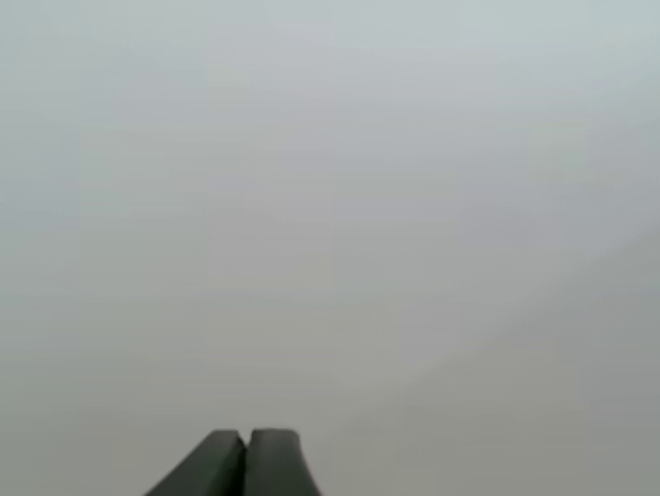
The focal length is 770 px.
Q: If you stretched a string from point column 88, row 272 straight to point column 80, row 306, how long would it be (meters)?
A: 0.025 m
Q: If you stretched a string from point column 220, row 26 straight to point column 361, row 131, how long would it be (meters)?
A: 0.122 m
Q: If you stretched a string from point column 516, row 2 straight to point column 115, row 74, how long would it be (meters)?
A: 0.283 m
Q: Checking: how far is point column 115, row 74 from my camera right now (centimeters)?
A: 53.7 cm
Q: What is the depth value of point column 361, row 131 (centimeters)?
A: 53.6 cm
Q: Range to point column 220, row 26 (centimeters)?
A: 53.5 cm
